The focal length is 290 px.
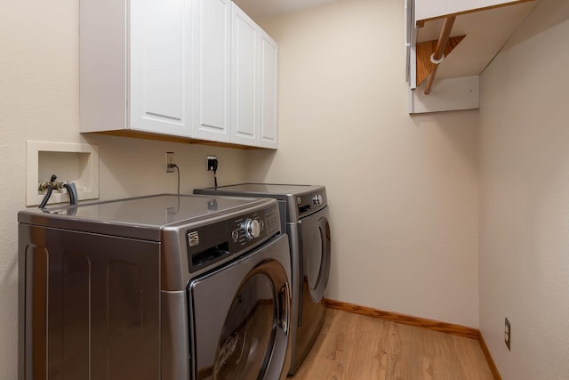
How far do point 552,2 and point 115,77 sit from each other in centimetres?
155

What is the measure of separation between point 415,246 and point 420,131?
0.79m

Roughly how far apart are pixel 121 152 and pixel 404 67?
1852 millimetres

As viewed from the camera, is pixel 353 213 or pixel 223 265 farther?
pixel 353 213

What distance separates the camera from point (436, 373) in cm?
156

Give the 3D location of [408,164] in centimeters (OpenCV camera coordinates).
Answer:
(87, -18, 201)

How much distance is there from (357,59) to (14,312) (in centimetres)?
233

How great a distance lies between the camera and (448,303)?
76.3 inches

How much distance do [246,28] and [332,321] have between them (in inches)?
82.8

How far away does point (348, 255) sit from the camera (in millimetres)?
2213

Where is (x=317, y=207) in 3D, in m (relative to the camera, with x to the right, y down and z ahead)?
(0.21, 0.11, 1.80)

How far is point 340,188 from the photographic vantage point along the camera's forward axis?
222 centimetres

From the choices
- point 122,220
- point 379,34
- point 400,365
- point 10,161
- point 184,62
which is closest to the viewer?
point 122,220

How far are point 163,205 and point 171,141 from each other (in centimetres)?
74

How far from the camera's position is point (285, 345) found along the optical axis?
1.16m

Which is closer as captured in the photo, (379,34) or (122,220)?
(122,220)

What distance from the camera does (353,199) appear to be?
7.16ft

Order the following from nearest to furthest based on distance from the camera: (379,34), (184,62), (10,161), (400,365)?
(10,161)
(184,62)
(400,365)
(379,34)

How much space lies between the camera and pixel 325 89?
224 cm

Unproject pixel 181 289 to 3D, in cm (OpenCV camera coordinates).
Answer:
(-24, 23, 67)

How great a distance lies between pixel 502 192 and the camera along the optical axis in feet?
4.51

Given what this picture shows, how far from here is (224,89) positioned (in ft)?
5.53
